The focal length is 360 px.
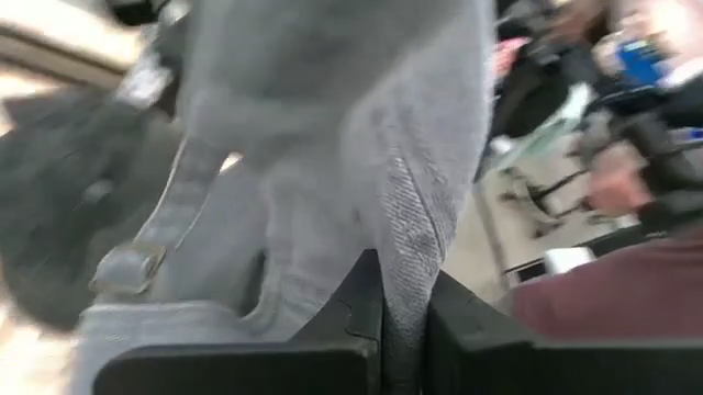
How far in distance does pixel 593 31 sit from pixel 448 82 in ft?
5.640

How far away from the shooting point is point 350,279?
85mm

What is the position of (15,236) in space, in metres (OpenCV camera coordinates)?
(-0.308, 0.032, 0.321)

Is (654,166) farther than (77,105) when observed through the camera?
Yes

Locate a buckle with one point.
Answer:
[130, 262]

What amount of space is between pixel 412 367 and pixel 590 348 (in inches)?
1.86

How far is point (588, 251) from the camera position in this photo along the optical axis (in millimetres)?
1361

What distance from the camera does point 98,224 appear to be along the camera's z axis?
36.2 cm

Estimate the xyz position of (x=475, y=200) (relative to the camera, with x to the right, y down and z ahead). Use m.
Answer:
(0.884, -0.009, 2.604)

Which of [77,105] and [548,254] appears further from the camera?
[548,254]

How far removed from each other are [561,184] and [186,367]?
354.6cm

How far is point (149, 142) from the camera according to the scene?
41.6 cm

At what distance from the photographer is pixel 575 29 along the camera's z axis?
1.396 metres

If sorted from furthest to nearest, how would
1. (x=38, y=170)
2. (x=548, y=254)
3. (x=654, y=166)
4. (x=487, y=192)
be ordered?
(x=487, y=192)
(x=548, y=254)
(x=654, y=166)
(x=38, y=170)

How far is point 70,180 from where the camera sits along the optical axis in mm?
353

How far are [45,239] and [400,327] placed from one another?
396 millimetres

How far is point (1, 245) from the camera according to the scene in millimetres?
317

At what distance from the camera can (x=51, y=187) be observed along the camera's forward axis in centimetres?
33.8
